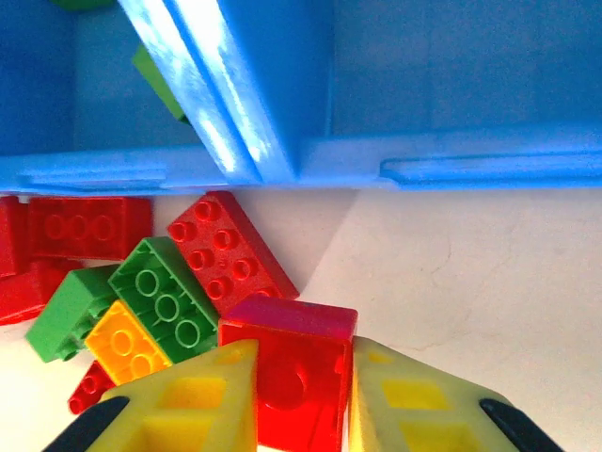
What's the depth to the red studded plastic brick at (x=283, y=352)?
~0.085 metres.

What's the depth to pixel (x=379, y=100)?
~0.164 metres.

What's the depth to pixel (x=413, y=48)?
~0.159 metres.

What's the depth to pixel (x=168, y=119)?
~0.195 metres.

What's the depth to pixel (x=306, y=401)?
~0.085 metres.

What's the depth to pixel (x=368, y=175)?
~0.115 metres.

